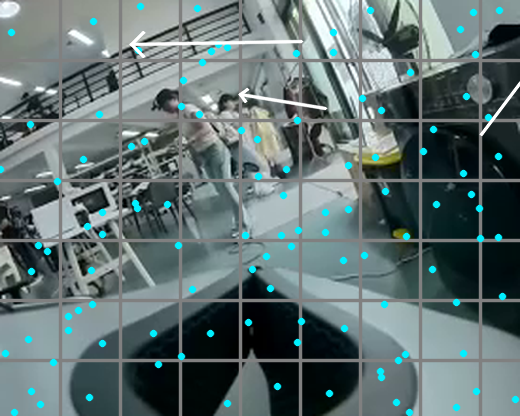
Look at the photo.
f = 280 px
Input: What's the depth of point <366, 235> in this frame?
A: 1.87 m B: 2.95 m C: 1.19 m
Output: A: 1.87 m
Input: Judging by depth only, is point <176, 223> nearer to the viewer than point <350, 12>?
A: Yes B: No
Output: B: No
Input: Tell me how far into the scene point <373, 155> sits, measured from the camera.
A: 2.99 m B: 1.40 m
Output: B: 1.40 m
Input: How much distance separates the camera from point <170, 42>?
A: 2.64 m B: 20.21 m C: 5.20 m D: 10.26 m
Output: C: 5.20 m
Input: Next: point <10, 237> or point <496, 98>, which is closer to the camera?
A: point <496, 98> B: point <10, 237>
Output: A: point <496, 98>
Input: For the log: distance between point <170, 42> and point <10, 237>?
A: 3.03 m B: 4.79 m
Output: B: 4.79 m
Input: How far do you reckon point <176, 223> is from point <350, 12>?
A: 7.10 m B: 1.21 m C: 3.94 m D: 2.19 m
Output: C: 3.94 m
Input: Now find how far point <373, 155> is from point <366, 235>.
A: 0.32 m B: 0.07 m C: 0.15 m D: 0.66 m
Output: D: 0.66 m
